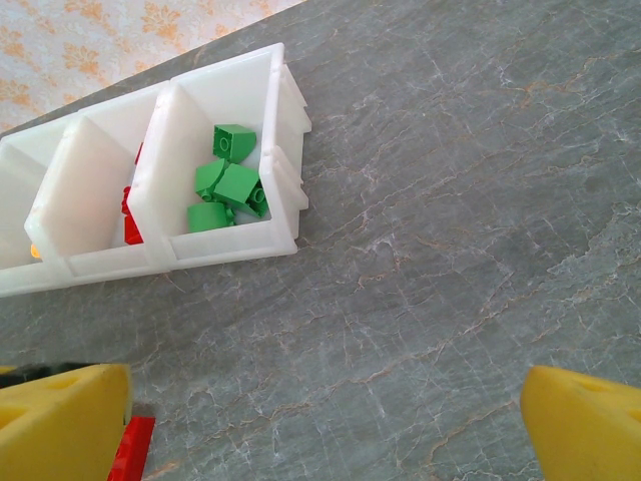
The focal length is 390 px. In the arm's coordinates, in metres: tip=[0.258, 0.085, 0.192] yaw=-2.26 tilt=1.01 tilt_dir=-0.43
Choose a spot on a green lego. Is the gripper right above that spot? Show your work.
Green lego: pixel (238, 187)
Spot straight below the gripper: (435, 426)
Gap right in the image ≈ -0.137 m
Gap up in the image ≈ 0.190 m
Image right, in the arm's axes = (cos(yaw), sin(yaw)) = (cos(-2.26), sin(-2.26)) = (-0.636, -0.772)
Image up, in the arm's axes = (-sin(yaw), cos(yaw)) = (0.772, -0.636)
Move = gap right × image right + gap up × image up = -0.137 × (-0.636, -0.772) + 0.190 × (0.772, -0.636) = (0.234, -0.015) m
New position = tip + move = (0.258, 0.085) + (0.234, -0.015) = (0.492, 0.070) m
Length of the move = √(0.234² + (-0.015)²) = 0.234 m
Lined up (within 0.02 m)? 0.234 ≥ 0.02, so no
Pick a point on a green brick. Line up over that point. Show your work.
Green brick: pixel (205, 215)
Spot straight below the gripper: (435, 426)
Gap right in the image ≈ -0.173 m
Gap up in the image ≈ 0.172 m
Image right, in the arm's axes = (cos(yaw), sin(yaw)) = (cos(-2.26), sin(-2.26)) = (-0.636, -0.772)
Image up, in the arm's axes = (-sin(yaw), cos(yaw)) = (0.772, -0.636)
Move = gap right × image right + gap up × image up = -0.173 × (-0.636, -0.772) + 0.172 × (0.772, -0.636) = (0.243, 0.024) m
New position = tip + move = (0.258, 0.085) + (0.243, 0.024) = (0.501, 0.109) m
Length of the move = √(0.243² + 0.024²) = 0.244 m
Already lined up (within 0.02 m)? 0.244 ≥ 0.02, so no
